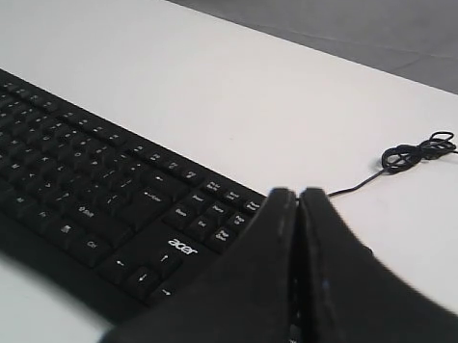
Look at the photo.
Q1. How much more must the gripper move forward for its fingers to be level with the keyboard @ (94, 205) in millimetres?
A1. 205 mm.

Q2. How far must the arm move sideways so the gripper is aligned with the keyboard @ (94, 205) in millimetres?
A2. Left by 142 mm.

